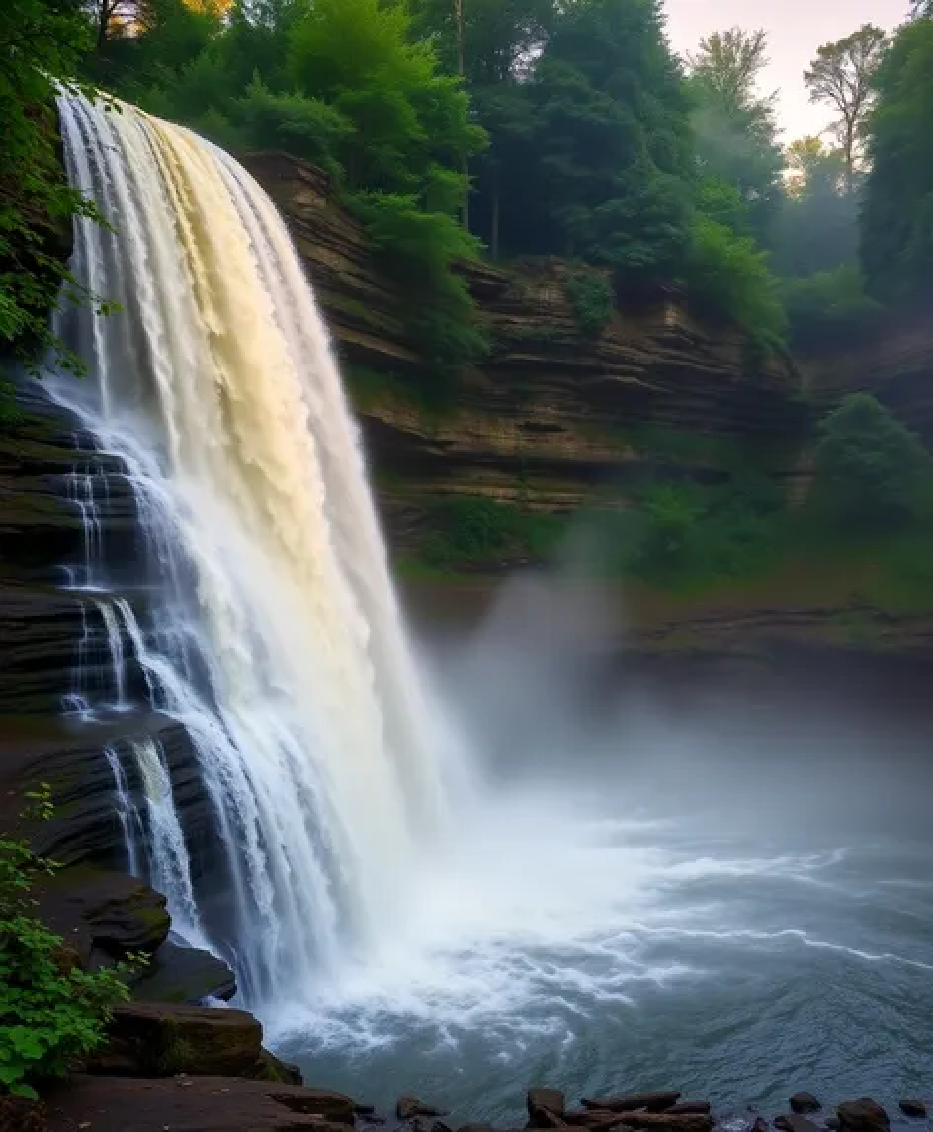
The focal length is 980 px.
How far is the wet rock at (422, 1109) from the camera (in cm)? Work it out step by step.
Edge pixels: (395, 1115), (443, 1111)
True span ≈ 37.3 cm
Apparent span = sqrt((443 - 395)^2 + (1115 - 1111)^2) = 48 px
Depth = focal length * true span / apparent span = 980 * 37.3 / 48 = 761.5 cm
